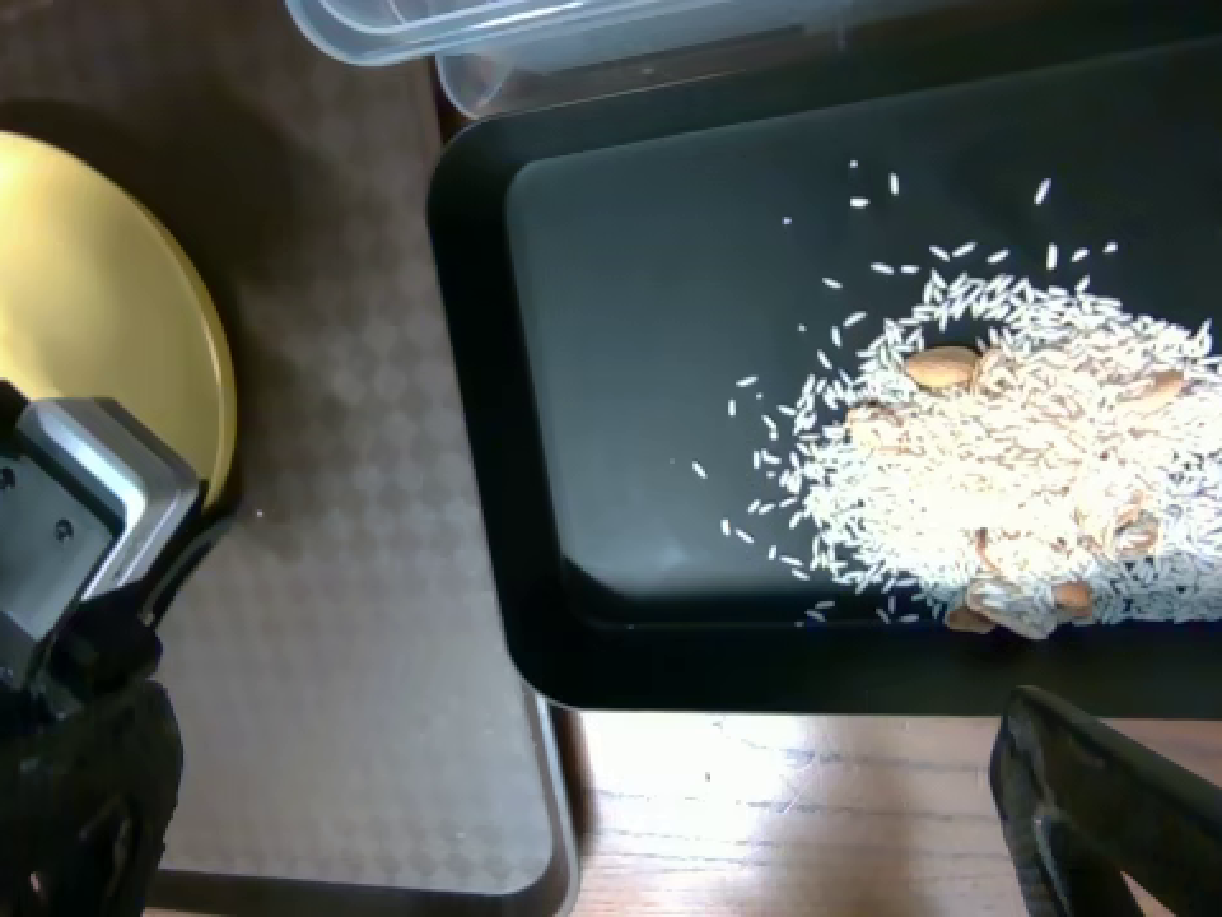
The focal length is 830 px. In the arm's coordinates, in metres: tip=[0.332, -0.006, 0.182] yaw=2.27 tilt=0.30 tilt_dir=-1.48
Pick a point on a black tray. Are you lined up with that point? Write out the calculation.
Black tray: pixel (630, 278)
Where the gripper would land: (719, 417)
Offset right in the image: about -0.032 m
Offset up in the image: about 0.045 m
Image right, in the arm's axes = (cos(yaw), sin(yaw)) = (cos(2.27), sin(2.27)) = (-0.644, 0.765)
Image up, in the arm's axes = (-sin(yaw), cos(yaw)) = (-0.765, -0.644)
Move = offset right * image right + offset up * image up = -0.032 * (-0.644, 0.765) + 0.045 * (-0.765, -0.644) = (-0.014, -0.053) m
New position = tip + move = (0.332, -0.006) + (-0.014, -0.053) = (0.318, -0.059) m
Length of the move = sqrt((-0.014)^2 + (-0.053)^2) = 0.055 m
Lined up (within 0.02 m)? 0.055 >= 0.02, so no
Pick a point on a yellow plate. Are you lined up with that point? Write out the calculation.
Yellow plate: pixel (14, 276)
Where the gripper would land: (719, 417)
Offset right in the image: about -0.280 m
Offset up in the image: about 0.042 m
Image right, in the arm's axes = (cos(yaw), sin(yaw)) = (cos(2.27), sin(2.27)) = (-0.644, 0.765)
Image up, in the arm's axes = (-sin(yaw), cos(yaw)) = (-0.765, -0.644)
Move = offset right * image right + offset up * image up = -0.280 * (-0.644, 0.765) + 0.042 * (-0.765, -0.644) = (0.148, -0.241) m
New position = tip + move = (0.332, -0.006) + (0.148, -0.241) = (0.480, -0.247) m
Length of the move = sqrt(0.148^2 + (-0.241)^2) = 0.283 m
Lined up (within 0.02 m)? 0.283 >= 0.02, so no
